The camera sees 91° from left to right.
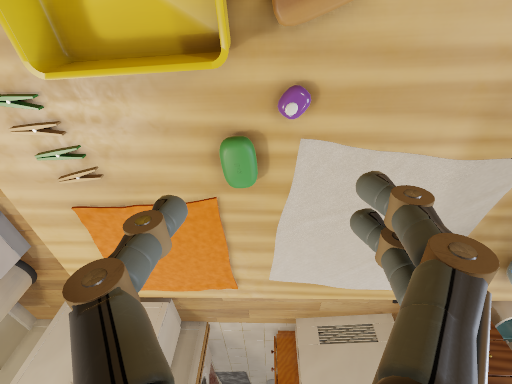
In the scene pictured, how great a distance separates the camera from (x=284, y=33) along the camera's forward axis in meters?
0.282

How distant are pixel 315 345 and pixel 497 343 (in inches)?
47.62

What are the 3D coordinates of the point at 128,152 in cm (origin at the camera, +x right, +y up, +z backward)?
(-19.1, 5.9, -38.0)

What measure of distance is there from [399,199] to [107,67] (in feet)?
0.965

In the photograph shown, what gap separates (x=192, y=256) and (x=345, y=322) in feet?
6.836

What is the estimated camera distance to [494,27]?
0.272 m

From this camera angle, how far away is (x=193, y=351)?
7.115 ft

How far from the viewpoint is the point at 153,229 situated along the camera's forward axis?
3.78 inches

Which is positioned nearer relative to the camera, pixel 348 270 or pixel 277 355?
pixel 348 270

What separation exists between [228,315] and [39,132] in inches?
88.97

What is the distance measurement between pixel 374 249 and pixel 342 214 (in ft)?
1.140

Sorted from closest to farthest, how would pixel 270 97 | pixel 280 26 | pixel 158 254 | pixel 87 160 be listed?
pixel 158 254
pixel 280 26
pixel 270 97
pixel 87 160

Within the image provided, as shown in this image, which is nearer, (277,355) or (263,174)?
(263,174)

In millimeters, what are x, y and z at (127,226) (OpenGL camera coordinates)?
(-49, -13, -98)

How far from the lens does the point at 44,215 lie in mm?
467

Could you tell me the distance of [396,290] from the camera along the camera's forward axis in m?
0.085

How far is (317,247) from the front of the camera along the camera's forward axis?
49.3 cm

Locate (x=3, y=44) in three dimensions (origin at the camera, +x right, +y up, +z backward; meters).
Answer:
(-0.297, 0.173, -0.298)

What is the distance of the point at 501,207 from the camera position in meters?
0.419

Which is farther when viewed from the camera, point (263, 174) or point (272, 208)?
point (272, 208)

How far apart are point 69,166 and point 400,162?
507mm

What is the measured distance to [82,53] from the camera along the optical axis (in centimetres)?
29.8

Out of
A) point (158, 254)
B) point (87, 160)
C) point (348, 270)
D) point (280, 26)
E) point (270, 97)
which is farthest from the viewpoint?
point (348, 270)
